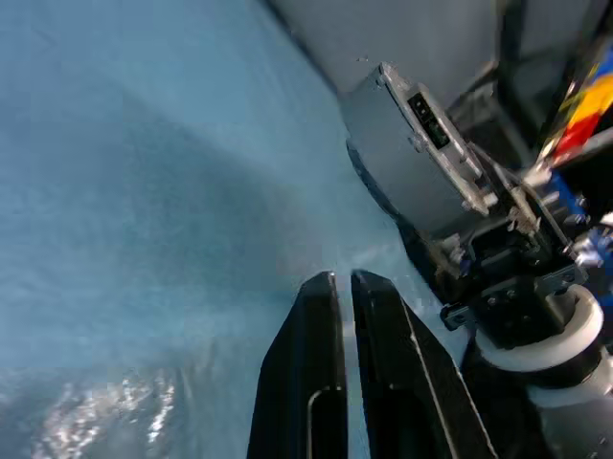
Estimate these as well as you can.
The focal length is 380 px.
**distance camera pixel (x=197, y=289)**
approximately 19.6 cm

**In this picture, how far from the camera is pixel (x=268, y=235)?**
approximately 28.7 cm

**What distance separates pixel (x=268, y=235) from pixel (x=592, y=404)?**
approximately 22.1 cm

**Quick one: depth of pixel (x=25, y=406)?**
approximately 11.4 cm

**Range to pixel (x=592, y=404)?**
approximately 19.9 cm

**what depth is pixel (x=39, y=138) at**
approximately 14.7 cm

